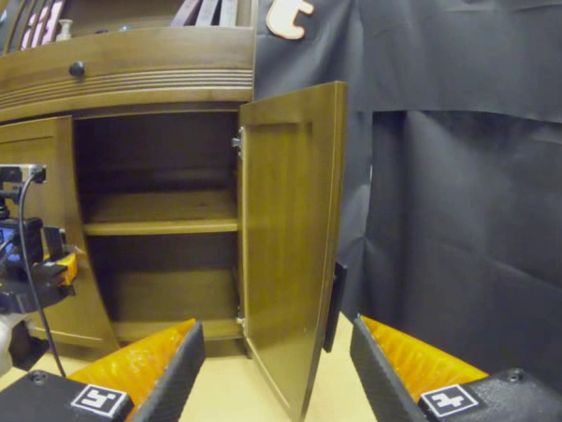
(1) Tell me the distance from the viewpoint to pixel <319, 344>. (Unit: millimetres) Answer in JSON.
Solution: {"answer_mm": 257}
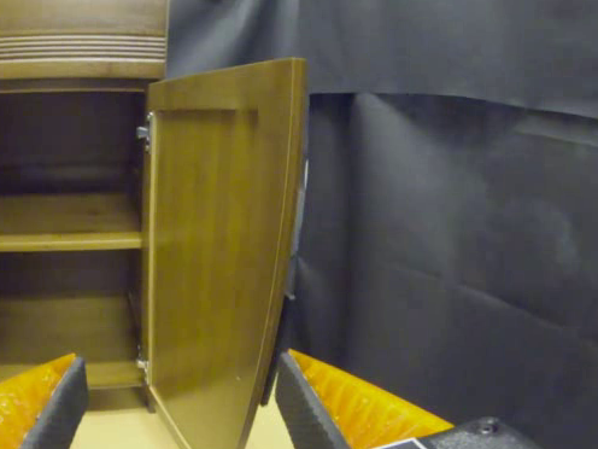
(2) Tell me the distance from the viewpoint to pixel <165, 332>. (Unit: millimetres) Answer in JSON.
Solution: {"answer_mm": 443}
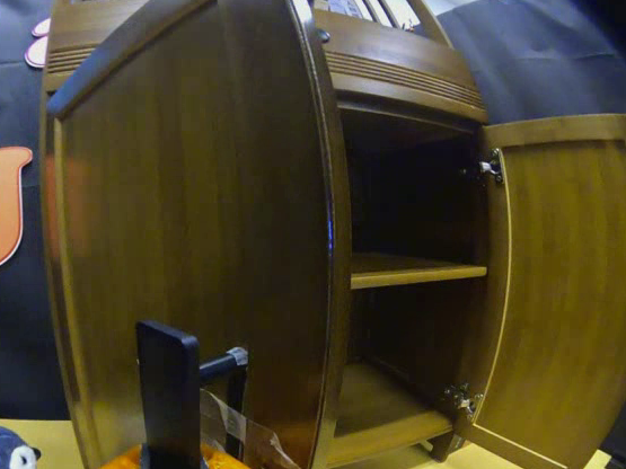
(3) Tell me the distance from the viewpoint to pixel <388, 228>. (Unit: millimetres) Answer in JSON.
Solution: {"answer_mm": 684}
